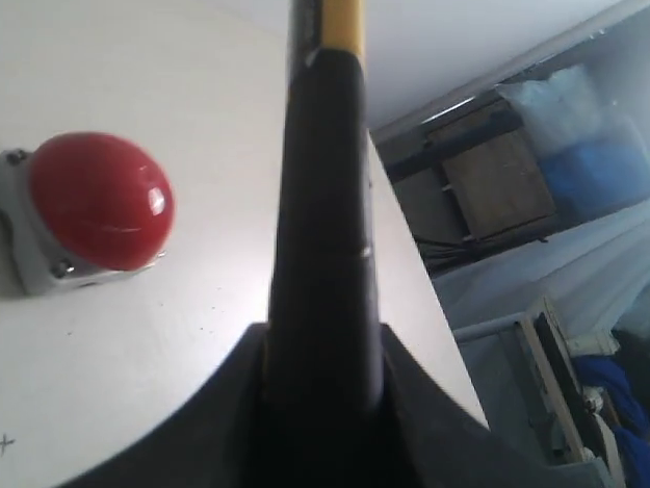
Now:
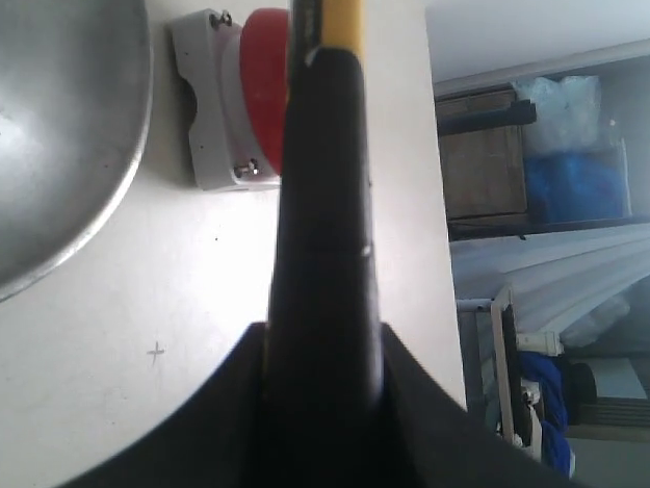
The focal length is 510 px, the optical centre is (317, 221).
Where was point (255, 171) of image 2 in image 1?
[70, 269]
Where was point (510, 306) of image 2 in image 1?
[543, 314]
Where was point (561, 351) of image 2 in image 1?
[616, 347]
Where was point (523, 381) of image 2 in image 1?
[585, 389]
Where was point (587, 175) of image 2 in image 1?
[605, 160]
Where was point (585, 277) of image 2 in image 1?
[619, 264]
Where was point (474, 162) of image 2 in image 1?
[489, 178]
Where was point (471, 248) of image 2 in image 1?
[496, 264]
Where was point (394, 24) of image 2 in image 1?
hidden
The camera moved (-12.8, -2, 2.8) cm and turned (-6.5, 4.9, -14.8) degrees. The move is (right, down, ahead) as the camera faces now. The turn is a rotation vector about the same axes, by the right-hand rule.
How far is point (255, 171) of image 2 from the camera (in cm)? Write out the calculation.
Same point in image 1: (70, 269)
Lens distortion: small
Without the rotation = (70, 269) rotated by (6.5, -4.9, 14.8) degrees = (17, 139)
Shift in x = 17 - 255 = -238 px
Pixels from centre = 17 - 317 = -300 px
Depth = (focal length × move right - pixels from centre × move ahead) / shift = (510 × (-12.8) - (-300) × 2.8) / (-238) = (-6528 - (-840)) / (-238) = -5688 / (-238) = 23.9 cm
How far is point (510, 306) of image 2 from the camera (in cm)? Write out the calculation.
Same point in image 1: (543, 314)
Lens distortion: small
Without the rotation = (543, 314) rotated by (6.5, -4.9, 14.8) degrees = (467, 300)
Shift in x = 467 - 510 = -43 px
Pixels from centre = 467 - 317 = 150 px
Depth = (focal length × move right - pixels from centre × move ahead) / shift = (510 × (-12.8) - 150 × 2.8) / (-43) = (-6528 - 420) / (-43) = -6948 / (-43) = 161.6 cm
